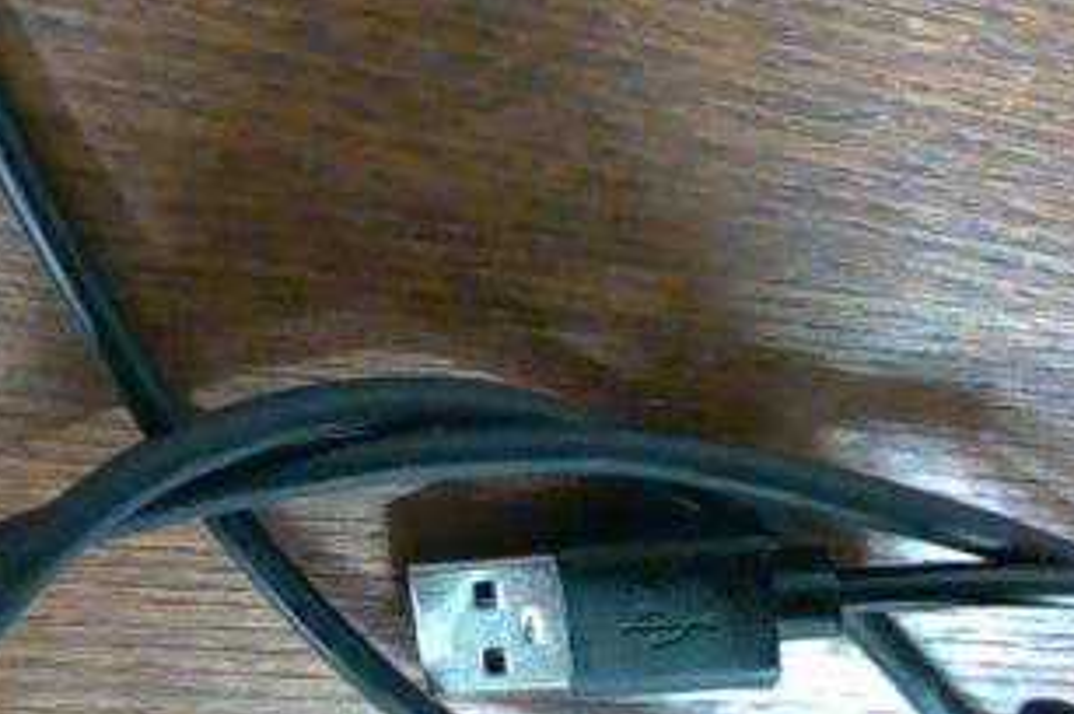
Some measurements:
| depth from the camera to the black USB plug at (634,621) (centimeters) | 10 |
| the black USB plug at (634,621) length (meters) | 0.04 |
